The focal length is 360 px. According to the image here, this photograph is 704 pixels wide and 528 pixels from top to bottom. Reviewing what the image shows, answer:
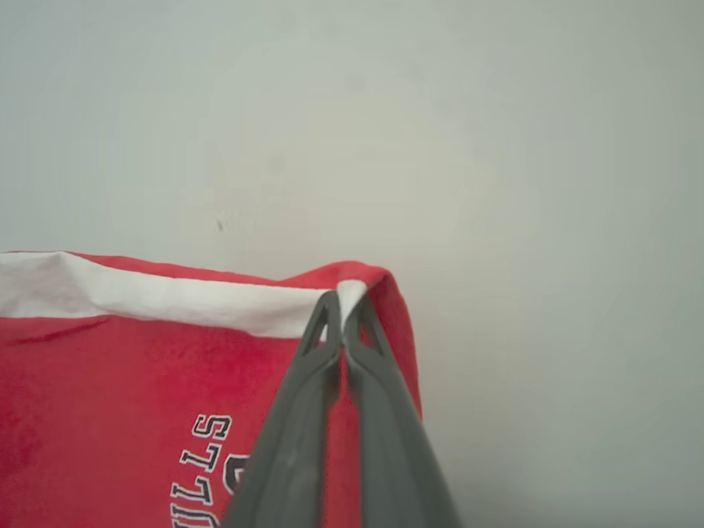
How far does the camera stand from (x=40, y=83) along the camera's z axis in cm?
37.5

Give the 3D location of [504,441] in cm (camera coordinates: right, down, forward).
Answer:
(15.1, 17.6, 35.4)

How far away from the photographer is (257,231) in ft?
1.157

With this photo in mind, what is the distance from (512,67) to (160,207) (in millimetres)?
353

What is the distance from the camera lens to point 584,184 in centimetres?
24.7

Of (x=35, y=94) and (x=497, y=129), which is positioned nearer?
(x=497, y=129)

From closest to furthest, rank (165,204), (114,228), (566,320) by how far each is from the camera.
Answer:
(566,320), (165,204), (114,228)

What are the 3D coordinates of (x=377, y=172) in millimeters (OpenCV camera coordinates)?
(20, -75, 294)

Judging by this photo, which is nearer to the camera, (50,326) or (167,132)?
(50,326)

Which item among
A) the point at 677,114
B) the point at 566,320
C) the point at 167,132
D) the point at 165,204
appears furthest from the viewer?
the point at 165,204

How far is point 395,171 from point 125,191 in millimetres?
303

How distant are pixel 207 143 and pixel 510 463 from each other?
1.435 feet

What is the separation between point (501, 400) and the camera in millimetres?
336

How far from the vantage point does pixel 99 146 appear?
0.380 metres

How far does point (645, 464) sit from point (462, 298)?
0.230 meters

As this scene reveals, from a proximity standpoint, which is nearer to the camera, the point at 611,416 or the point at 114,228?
the point at 611,416

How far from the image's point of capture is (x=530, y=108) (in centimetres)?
24.2

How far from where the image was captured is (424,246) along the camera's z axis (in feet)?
0.994

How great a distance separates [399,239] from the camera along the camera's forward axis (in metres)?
0.308

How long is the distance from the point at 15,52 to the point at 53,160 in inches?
4.91

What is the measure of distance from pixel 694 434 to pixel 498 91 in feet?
1.072

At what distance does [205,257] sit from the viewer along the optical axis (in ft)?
1.268

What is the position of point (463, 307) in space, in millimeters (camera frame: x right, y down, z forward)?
(97, 38, 312)
